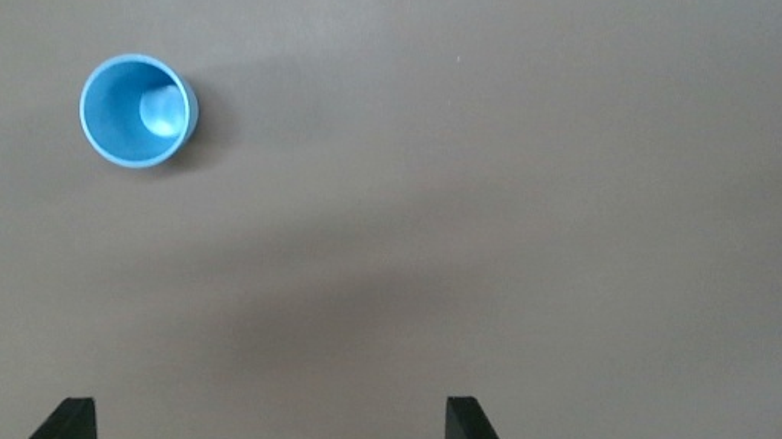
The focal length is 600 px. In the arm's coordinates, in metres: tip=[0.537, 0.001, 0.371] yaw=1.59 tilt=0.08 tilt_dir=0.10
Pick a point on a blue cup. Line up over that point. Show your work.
Blue cup: pixel (138, 103)
Spot straight below the gripper: (296, 185)
Offset right in the picture ≈ -0.139 m
Offset up in the picture ≈ 0.078 m
Picture right, in the arm's axes = (cos(yaw), sin(yaw)) = (cos(1.59), sin(1.59)) = (-0.019, 1.000)
Picture up, in the arm's axes = (-sin(yaw), cos(yaw)) = (-1.000, -0.019)
Move = offset right × picture right + offset up × picture up = -0.139 × (-0.019, 1.000) + 0.078 × (-1.000, -0.019) = (-0.075, -0.140) m
New position = tip + move = (0.537, 0.001) + (-0.075, -0.140) = (0.462, -0.139) m
Distance to move = √((-0.075)² + (-0.140)²) = 0.159 m
Already lined up (within 0.02 m)? 0.159 ≥ 0.02, so no
